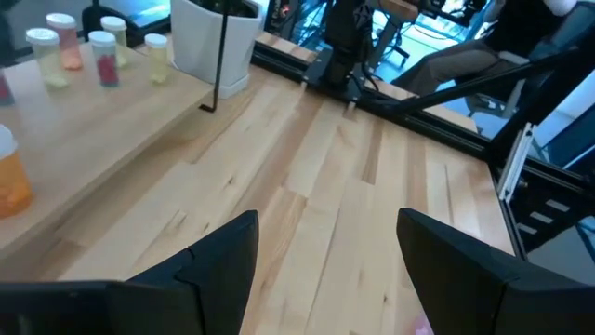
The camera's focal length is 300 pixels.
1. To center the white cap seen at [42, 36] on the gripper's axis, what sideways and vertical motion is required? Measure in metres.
left: 0.287 and up: 0.081
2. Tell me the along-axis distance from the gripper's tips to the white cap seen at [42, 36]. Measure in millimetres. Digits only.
252
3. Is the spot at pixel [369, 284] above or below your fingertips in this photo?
below
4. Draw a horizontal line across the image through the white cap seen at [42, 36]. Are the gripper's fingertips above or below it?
below
